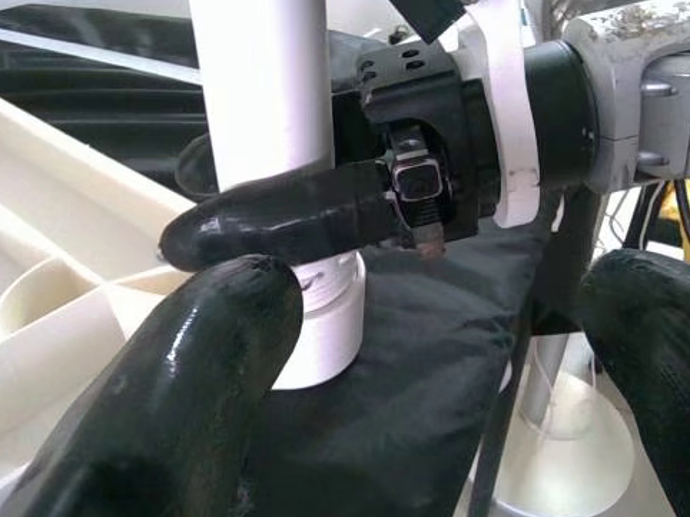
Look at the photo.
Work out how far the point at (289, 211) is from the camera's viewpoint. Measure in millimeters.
Roughly 157 millimeters
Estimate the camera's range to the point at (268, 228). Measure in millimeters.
Roughly 158 millimeters
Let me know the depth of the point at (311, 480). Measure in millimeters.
Roughly 219 millimeters
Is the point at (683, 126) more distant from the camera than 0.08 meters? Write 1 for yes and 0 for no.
1
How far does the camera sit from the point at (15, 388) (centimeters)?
Roughly 21 centimeters
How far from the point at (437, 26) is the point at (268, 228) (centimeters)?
Roughly 7 centimeters
